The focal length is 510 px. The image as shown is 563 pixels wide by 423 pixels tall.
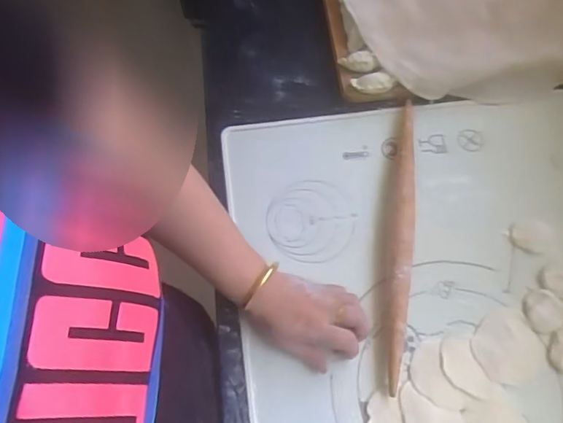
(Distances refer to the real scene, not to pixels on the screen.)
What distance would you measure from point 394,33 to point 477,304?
35.9 centimetres

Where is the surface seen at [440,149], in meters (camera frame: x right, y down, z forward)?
(0.196, -0.076, 0.631)

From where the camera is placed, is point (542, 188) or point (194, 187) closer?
point (194, 187)

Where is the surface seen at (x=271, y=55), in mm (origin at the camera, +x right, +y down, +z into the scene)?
(-13, -210, 689)

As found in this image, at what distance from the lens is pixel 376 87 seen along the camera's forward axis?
62.9 cm

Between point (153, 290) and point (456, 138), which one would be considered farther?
point (456, 138)

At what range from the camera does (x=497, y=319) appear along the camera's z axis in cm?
54.5

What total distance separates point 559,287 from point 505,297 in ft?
0.195

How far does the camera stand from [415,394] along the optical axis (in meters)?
0.513

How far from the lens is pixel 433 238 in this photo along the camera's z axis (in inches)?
22.93

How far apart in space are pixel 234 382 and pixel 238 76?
1.313 ft

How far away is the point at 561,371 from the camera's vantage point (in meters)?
0.524

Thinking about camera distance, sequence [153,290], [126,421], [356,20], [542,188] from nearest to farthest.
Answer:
[126,421], [153,290], [542,188], [356,20]

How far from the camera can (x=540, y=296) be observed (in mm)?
551

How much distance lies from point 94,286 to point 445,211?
17.69 inches

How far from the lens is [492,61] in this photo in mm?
621

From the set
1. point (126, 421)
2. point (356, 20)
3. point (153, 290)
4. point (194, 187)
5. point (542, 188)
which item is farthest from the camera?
point (356, 20)

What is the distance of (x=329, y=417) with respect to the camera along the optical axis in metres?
0.510

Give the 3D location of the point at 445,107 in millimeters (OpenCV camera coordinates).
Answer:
(209, -133, 653)

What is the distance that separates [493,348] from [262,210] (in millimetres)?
289

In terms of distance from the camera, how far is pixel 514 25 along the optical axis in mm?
647

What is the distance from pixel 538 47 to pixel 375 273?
0.351m

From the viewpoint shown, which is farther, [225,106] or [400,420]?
[225,106]
